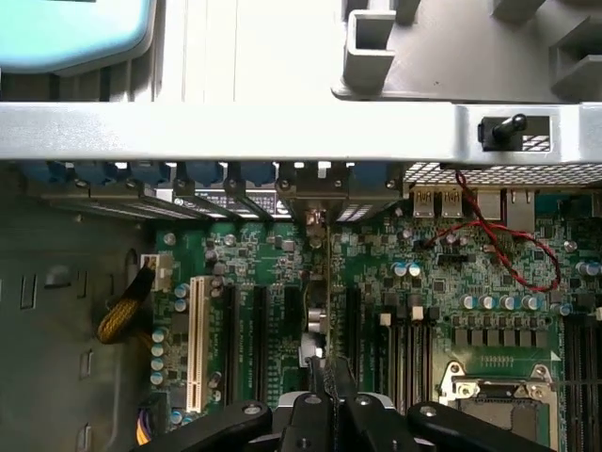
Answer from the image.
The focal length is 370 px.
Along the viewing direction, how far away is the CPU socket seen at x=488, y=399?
239 millimeters
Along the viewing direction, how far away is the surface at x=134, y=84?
277 millimeters
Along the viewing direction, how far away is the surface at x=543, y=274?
246 millimeters
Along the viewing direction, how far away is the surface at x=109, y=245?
212 millimeters
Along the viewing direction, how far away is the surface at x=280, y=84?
279 millimeters
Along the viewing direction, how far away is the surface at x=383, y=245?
251 millimeters
